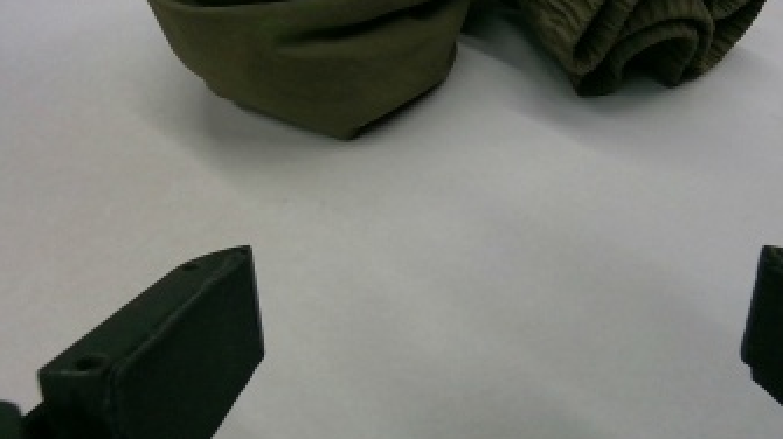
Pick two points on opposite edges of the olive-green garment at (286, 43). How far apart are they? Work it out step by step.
Physical size ~ 10.5 cm
Opposite edges: (169, 43), (454, 43)
Size in pixels = 454 - 169 = 285 px
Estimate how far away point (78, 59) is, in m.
0.23
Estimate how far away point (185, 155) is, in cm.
19.1
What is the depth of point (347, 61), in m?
0.18
